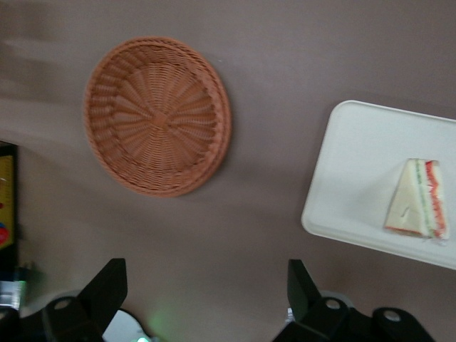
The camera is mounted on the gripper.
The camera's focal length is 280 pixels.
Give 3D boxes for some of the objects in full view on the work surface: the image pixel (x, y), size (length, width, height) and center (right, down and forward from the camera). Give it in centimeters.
1. brown wicker basket: [157, 115], [28.3, 27.9, 5.8], [-13.1, -9.8, 53.7] cm

